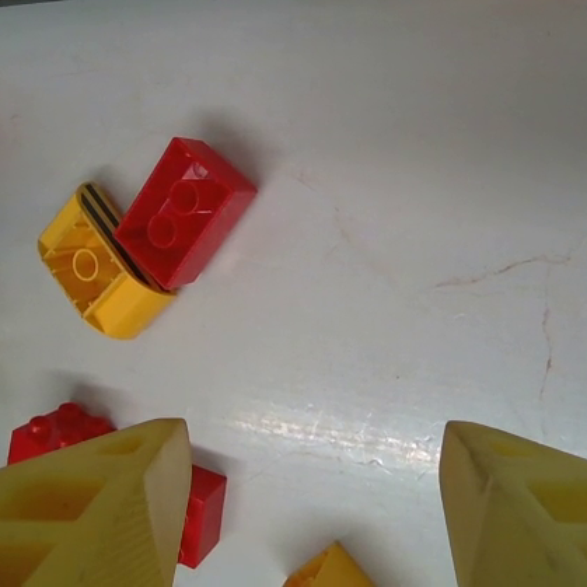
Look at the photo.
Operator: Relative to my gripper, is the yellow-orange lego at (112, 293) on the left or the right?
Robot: left
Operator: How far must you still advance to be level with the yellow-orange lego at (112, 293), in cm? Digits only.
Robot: 11.8
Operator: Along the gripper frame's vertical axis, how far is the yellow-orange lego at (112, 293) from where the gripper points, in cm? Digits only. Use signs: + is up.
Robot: -4.1
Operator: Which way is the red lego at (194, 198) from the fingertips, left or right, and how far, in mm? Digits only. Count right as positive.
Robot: -44
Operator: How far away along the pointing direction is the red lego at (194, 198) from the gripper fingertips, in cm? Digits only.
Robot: 11.9
